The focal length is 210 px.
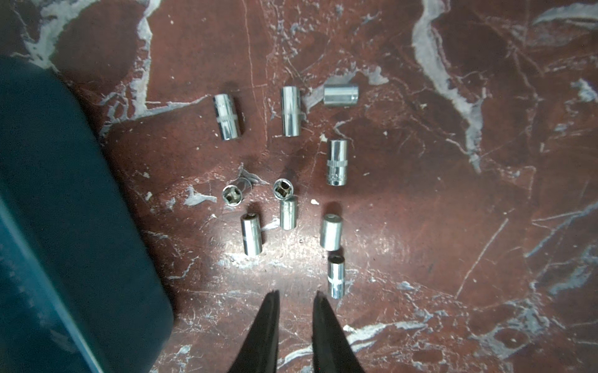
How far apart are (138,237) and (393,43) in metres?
0.21

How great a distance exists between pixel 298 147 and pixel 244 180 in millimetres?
42

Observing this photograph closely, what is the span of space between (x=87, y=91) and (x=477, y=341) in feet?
1.06

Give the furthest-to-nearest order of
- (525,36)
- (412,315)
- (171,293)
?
(171,293)
(412,315)
(525,36)

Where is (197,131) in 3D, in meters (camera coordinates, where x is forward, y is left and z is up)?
(0.142, 0.065, 0.033)

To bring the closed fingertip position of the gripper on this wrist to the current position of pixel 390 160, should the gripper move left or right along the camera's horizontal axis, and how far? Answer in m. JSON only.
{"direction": "right", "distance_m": 0.060}

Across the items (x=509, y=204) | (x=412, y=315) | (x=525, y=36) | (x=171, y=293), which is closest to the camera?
(x=525, y=36)

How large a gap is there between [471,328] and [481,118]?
13.8 centimetres

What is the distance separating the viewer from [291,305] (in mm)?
167

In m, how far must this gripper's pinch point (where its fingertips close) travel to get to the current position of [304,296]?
0.08

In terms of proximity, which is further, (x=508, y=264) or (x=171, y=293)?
(x=171, y=293)

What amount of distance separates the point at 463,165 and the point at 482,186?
0.057ft

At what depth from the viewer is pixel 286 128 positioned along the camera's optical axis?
0.12m

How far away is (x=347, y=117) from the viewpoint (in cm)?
12.8

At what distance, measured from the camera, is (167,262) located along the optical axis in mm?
172

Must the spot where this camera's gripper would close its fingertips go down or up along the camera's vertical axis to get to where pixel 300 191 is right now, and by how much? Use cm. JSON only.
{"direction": "up", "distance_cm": 4.6}

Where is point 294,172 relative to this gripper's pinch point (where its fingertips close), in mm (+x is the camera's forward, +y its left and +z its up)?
(46, 0, 57)

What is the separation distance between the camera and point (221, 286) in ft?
0.56

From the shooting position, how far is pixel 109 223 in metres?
0.14

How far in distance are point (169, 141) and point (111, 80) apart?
52 mm

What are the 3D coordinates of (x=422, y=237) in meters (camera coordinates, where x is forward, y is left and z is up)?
(0.140, -0.086, -0.034)

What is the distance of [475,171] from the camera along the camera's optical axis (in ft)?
0.41

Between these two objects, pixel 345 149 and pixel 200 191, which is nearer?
pixel 345 149

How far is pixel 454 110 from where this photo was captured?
120 mm

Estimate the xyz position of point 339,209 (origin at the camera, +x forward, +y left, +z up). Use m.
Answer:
(0.143, -0.031, -0.016)

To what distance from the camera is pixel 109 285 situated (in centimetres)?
12.4
